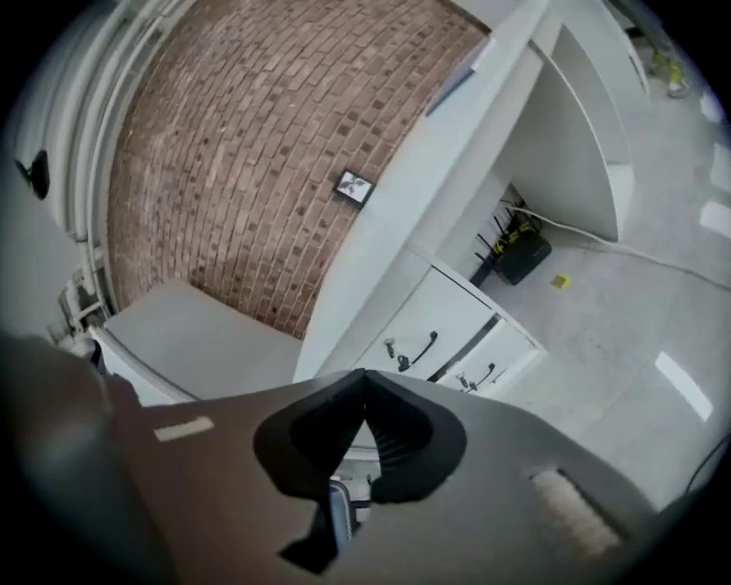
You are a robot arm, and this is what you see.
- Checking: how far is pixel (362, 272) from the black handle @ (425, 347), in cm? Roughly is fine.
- approx 20 cm
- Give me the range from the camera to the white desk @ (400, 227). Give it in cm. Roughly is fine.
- Somewhere near 18 cm.
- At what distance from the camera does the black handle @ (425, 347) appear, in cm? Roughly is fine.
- Approximately 31 cm.
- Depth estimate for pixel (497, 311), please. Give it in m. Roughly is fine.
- It's roughly 0.28 m from the lens.
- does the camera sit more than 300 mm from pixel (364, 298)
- No
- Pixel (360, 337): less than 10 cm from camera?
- No
